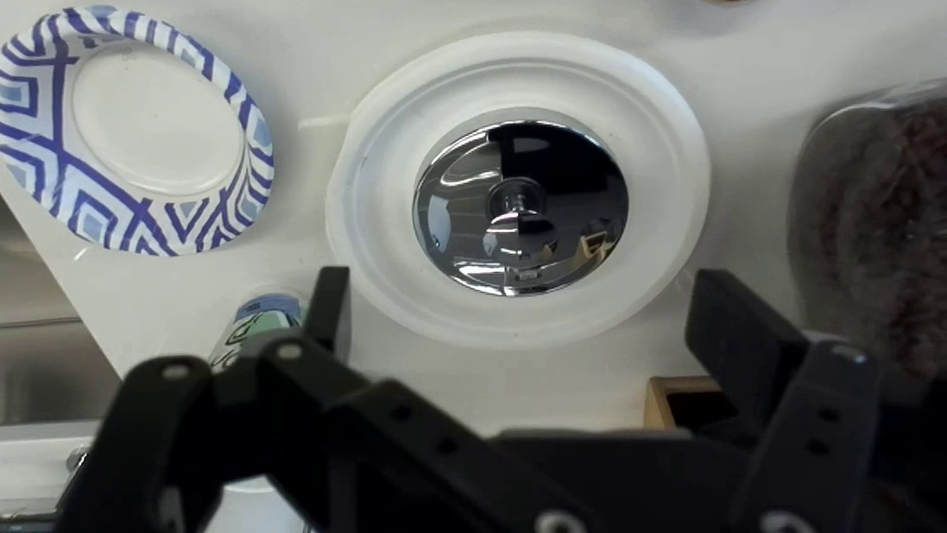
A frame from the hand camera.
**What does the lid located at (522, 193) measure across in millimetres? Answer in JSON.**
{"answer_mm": 126}

